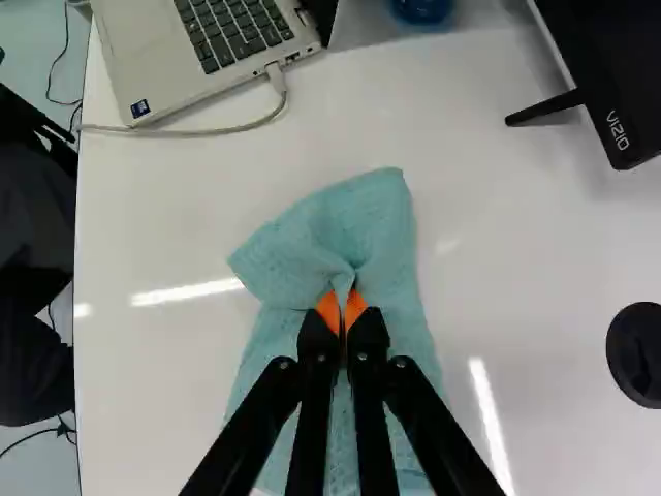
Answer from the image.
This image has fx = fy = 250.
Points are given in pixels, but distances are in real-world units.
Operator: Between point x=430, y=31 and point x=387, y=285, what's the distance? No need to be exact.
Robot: ~0.30 meters.
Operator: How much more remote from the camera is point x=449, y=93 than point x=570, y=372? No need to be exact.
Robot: ~0.05 meters.
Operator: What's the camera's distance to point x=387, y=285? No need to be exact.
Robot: ~0.20 meters.
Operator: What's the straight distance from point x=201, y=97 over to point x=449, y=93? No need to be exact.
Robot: ~0.26 meters.
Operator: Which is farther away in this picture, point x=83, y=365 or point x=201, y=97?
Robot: Point x=201, y=97.
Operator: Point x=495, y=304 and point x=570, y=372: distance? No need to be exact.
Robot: ~0.08 meters.
